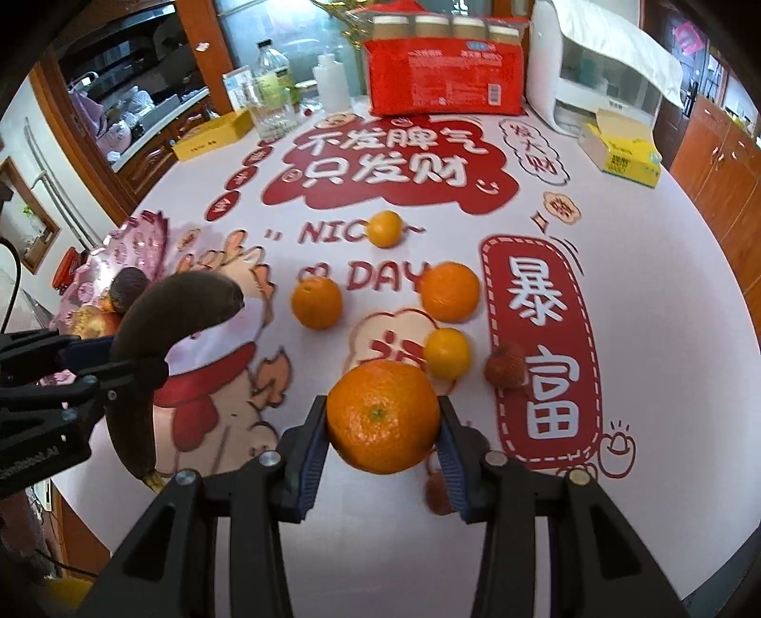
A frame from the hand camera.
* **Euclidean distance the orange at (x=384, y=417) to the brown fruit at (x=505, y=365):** 11.0 cm
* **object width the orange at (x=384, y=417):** 4.1 cm
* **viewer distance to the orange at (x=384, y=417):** 9.4 cm
